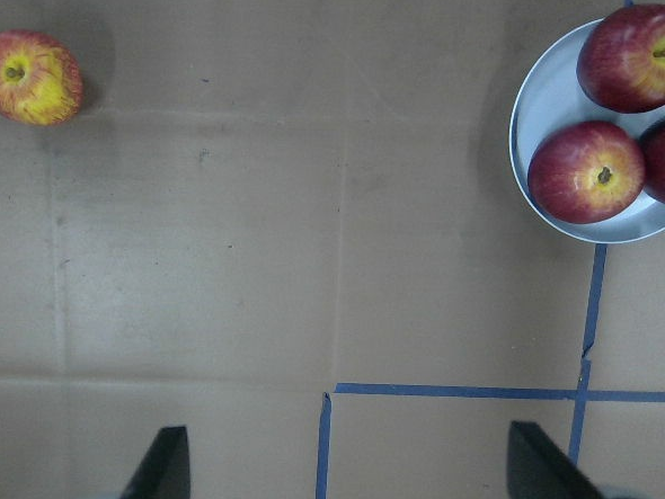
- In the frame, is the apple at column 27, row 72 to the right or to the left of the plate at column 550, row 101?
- Left.
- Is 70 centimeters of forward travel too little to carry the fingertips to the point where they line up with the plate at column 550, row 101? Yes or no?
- No.
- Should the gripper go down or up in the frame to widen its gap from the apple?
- Down.
